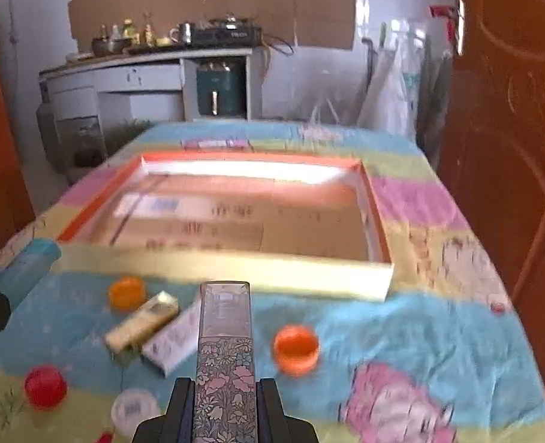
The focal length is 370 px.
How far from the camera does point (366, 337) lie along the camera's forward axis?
0.26 meters

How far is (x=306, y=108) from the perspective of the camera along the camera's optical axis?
7.143ft

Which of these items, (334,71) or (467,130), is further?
(334,71)

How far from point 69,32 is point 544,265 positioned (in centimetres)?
277.4

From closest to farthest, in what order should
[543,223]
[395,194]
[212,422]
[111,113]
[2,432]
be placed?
[212,422], [2,432], [395,194], [543,223], [111,113]

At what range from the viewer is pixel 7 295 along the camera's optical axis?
13.8 cm

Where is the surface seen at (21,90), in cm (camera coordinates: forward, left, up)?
(225.9, 185.1, 112.4)

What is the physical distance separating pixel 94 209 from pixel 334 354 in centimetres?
29.2

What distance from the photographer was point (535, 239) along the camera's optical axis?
23.06 inches

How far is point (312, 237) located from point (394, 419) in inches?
7.83

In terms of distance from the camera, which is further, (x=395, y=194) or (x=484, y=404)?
(x=395, y=194)

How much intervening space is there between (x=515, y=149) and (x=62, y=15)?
266.9 cm

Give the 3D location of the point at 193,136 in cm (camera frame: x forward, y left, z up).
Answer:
(66.8, 14.2, 16.0)

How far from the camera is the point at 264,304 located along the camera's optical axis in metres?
0.28

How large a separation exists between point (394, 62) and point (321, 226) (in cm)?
128.4

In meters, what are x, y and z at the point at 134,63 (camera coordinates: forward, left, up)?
(1.678, 0.662, 0.837)

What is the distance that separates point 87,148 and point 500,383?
227.1 centimetres

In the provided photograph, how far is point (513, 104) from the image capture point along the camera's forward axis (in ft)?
2.19

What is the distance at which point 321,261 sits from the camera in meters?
0.28

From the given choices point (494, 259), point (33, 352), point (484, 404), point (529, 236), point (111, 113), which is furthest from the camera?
point (111, 113)

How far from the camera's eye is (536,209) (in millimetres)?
590

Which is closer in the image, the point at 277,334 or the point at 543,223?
the point at 277,334

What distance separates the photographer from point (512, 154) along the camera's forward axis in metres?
0.69
